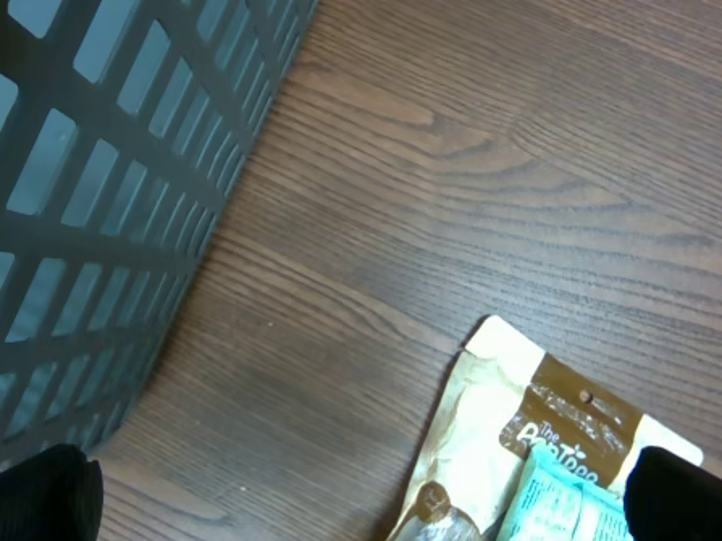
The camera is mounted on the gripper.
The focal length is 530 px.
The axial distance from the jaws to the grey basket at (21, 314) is 6.8 cm.
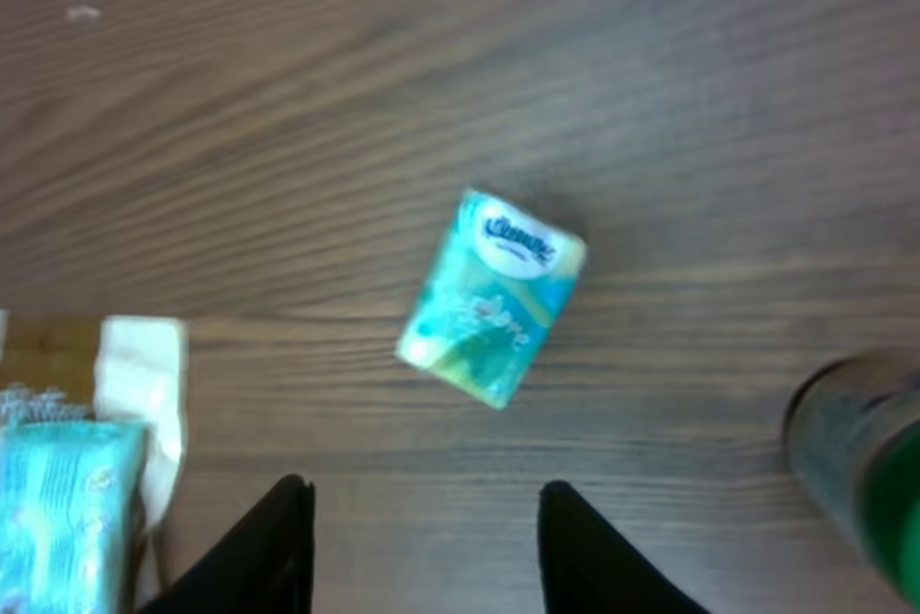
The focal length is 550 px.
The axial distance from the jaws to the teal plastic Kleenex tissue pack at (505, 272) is 12.1 cm.
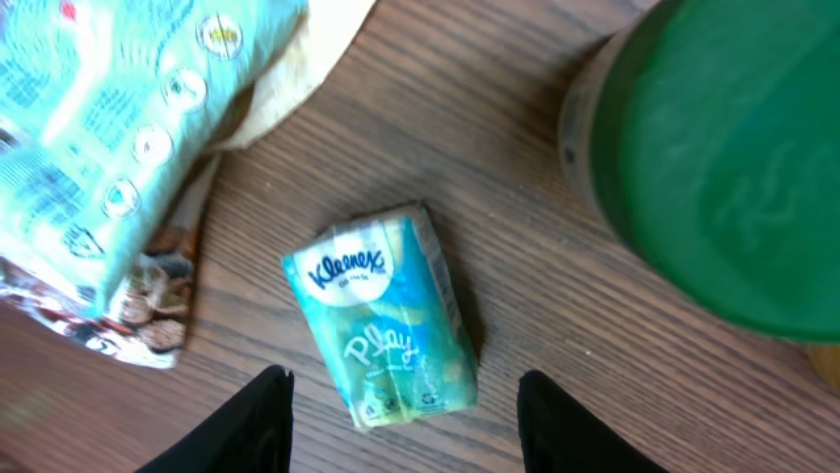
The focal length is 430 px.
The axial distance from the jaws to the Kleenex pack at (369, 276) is 5.5 cm.
